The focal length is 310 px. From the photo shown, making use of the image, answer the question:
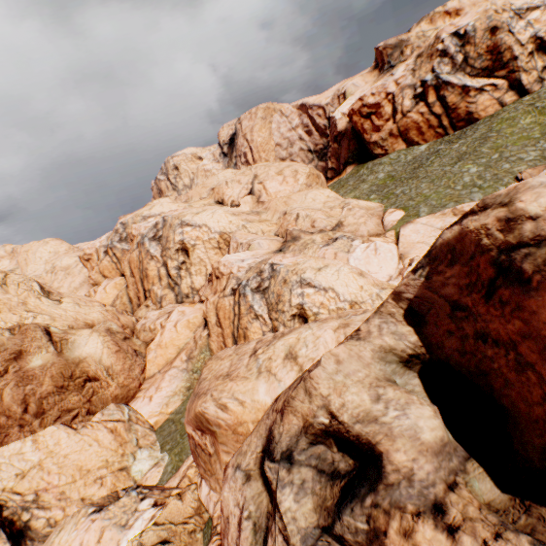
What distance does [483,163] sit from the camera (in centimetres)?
3387

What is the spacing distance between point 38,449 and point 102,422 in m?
3.98

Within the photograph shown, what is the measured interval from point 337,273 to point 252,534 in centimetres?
2064

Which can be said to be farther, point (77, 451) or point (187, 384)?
point (187, 384)

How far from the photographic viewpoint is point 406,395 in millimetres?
3513

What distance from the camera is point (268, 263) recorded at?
1017 inches

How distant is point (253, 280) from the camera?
25.9m

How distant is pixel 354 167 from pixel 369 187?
48.6 feet

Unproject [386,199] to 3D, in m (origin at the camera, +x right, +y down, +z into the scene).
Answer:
(15.02, -9.83, 40.81)

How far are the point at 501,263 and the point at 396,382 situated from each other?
7.00 feet

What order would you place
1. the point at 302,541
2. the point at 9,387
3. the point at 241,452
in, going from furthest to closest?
1. the point at 9,387
2. the point at 241,452
3. the point at 302,541

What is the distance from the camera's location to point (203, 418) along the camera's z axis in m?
7.00

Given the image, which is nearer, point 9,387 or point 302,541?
point 302,541

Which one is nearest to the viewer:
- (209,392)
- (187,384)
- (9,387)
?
(209,392)

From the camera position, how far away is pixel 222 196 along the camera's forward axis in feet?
196

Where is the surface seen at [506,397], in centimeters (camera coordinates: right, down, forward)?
(240, 127, 324)

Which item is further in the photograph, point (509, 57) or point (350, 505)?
point (509, 57)

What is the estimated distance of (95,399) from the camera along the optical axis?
81.0 ft

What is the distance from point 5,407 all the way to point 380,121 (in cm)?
6024

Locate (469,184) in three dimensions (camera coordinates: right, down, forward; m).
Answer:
(20.59, -9.38, 32.04)

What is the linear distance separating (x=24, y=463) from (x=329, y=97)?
83.1m

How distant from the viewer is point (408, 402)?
135 inches

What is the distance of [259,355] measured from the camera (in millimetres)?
7383
